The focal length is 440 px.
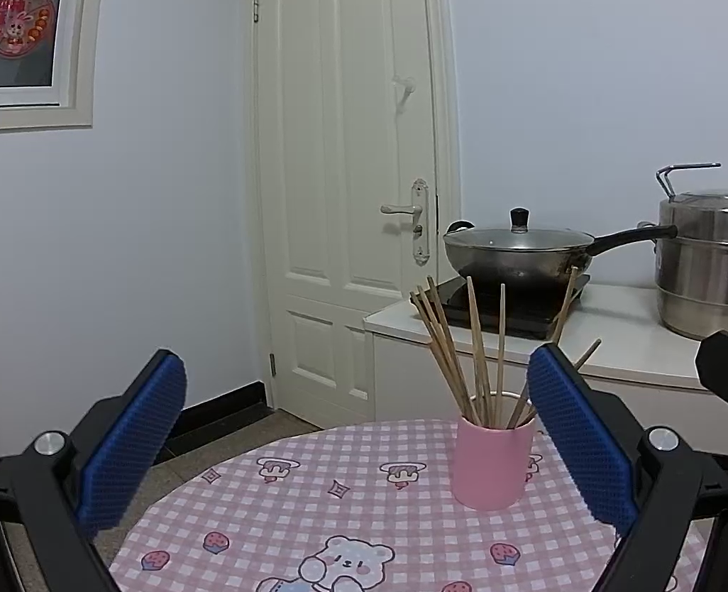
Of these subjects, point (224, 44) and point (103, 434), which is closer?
point (103, 434)

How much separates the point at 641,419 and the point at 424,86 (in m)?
1.027

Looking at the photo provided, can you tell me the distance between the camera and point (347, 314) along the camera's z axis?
1563mm

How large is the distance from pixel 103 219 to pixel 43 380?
0.631 metres

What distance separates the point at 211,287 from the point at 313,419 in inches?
27.74

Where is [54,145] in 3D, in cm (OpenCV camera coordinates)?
(-105.4, -46.5, 114.8)

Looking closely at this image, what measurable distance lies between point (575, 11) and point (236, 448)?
187.7 centimetres

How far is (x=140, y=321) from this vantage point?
1.513 metres

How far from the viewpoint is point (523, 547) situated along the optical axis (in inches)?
13.77

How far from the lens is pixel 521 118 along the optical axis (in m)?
1.004

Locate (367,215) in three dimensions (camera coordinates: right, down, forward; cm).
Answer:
(1.1, -26.1, 140.7)

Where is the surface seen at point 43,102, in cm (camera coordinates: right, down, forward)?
(-114.7, -63.3, 113.6)

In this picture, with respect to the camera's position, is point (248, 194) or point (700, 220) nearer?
point (700, 220)

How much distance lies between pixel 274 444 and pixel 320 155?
1.156m

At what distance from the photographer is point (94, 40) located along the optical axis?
3.773ft

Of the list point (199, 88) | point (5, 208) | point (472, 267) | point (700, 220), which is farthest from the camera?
point (199, 88)

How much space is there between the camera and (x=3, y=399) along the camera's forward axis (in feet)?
3.647

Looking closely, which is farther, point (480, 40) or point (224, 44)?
point (224, 44)

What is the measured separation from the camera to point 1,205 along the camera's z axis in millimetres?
1044

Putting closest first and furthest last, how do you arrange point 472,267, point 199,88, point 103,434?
point 103,434, point 472,267, point 199,88

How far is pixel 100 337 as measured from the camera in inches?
54.98

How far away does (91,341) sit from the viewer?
1369 millimetres

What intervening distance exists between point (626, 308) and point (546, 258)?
0.836 ft
